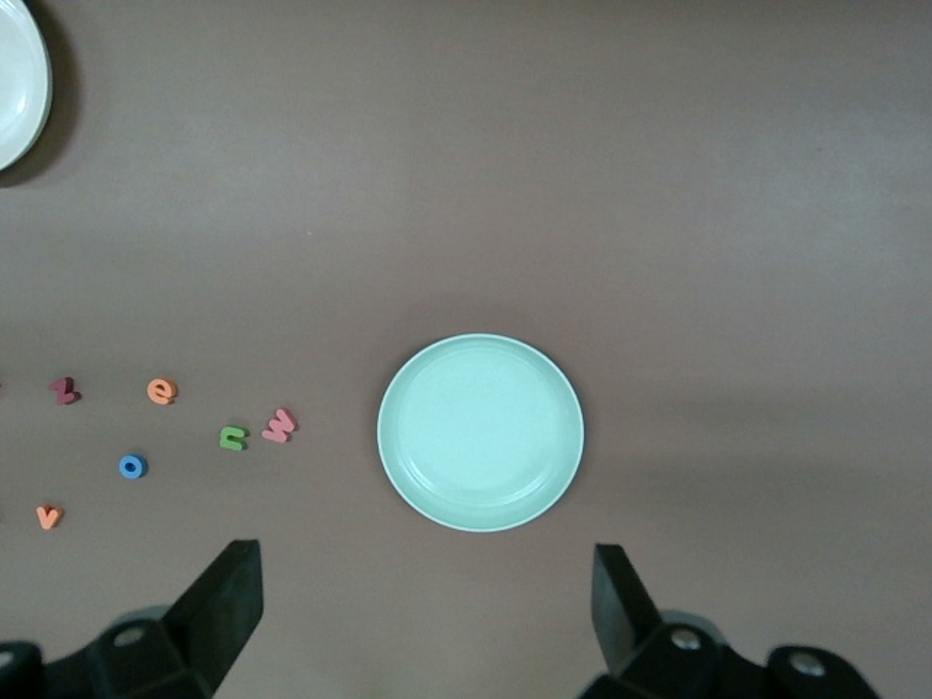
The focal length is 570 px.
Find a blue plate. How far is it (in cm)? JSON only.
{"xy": [481, 415], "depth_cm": 56.0}
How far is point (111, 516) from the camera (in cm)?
60.1
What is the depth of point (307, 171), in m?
0.531
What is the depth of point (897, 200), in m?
0.510
